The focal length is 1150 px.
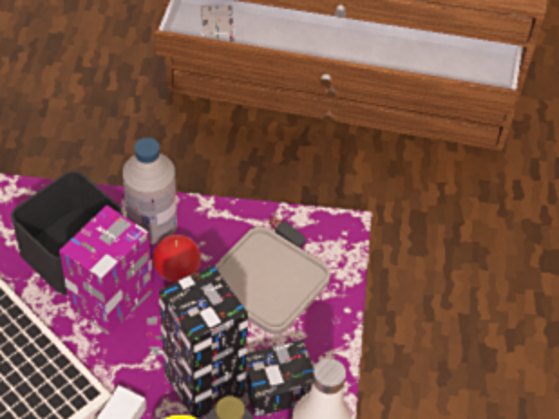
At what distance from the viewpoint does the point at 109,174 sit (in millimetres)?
2628

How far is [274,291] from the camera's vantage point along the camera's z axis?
1446 millimetres

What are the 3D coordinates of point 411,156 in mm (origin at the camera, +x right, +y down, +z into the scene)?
(296, -120, 2697)

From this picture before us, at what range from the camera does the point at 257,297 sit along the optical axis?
1.440m

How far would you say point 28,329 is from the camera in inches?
54.25

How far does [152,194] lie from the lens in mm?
1407

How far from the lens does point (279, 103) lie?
2729 millimetres

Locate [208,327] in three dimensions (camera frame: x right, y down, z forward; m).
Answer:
(-0.073, 0.123, 1.197)

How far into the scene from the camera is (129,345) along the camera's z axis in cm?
139.1

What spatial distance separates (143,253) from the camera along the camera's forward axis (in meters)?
1.363

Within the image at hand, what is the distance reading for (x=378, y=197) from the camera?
261.9cm

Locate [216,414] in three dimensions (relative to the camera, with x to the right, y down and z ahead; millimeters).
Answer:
(-67, 218, 1219)
